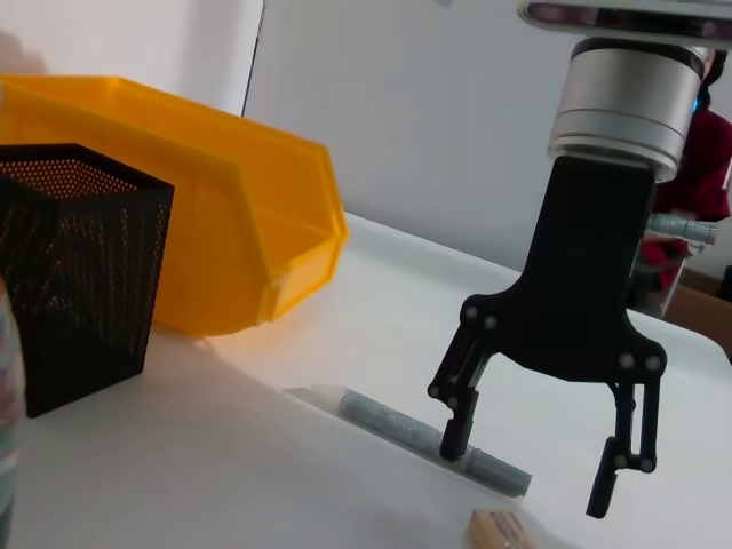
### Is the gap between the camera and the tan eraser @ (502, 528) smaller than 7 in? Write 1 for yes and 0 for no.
0

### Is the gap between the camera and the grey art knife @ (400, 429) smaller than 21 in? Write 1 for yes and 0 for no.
1

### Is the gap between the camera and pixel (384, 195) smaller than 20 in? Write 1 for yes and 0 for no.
0

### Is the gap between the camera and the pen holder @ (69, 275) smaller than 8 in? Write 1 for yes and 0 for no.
0

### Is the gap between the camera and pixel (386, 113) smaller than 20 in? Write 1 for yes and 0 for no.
0

